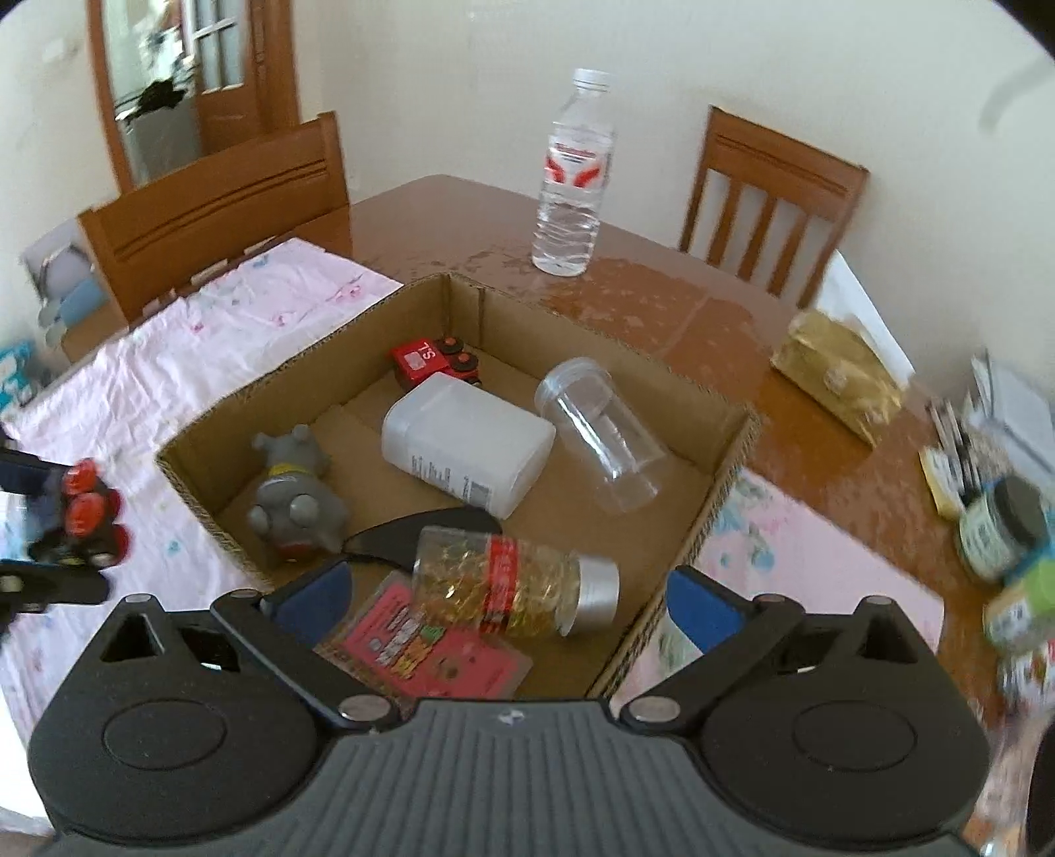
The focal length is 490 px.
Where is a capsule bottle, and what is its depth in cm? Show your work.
Position in the image: (517, 586)
Endpoints: (413, 571), (617, 604)
Apparent size = √((617 − 413)² + (604 − 571)²) = 207 px
Real size ≈ 9.2 cm
Depth = focal length × real size ÷ apparent size = 490 × 9.2 ÷ 207 = 21.8 cm
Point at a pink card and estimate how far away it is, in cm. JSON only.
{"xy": [422, 649], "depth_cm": 22.2}
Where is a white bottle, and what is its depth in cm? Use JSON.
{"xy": [469, 448], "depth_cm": 26.4}
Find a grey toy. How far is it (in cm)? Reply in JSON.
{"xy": [293, 497], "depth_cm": 24.0}
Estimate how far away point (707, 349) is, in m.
0.434
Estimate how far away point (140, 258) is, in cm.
44.8
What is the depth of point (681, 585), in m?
0.120
